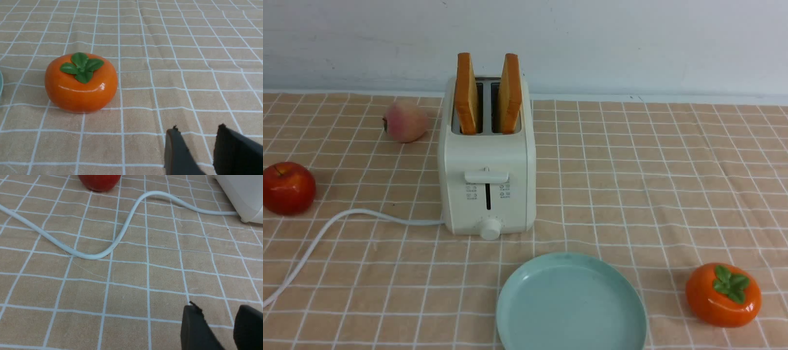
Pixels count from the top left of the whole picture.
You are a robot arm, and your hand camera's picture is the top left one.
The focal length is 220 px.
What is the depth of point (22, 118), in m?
0.273
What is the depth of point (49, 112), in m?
0.281
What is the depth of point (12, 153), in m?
0.238
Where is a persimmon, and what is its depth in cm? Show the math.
Location: (81, 85)
Edge pixels: (44, 82), (117, 82)
Span in the image = 117 - 44 = 73 px
Physical span ≈ 8.6 cm
Depth = focal length × physical span / span in the image = 220 × 8.6 / 73 = 25.9 cm
